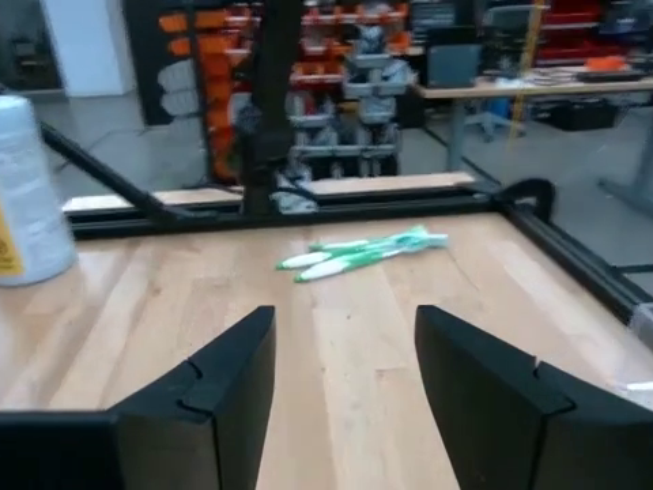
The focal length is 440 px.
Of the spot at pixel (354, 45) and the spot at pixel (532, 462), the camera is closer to the spot at pixel (532, 462).
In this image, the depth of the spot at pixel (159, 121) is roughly 14.3 ft.
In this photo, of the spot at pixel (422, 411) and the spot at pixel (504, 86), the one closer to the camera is the spot at pixel (422, 411).
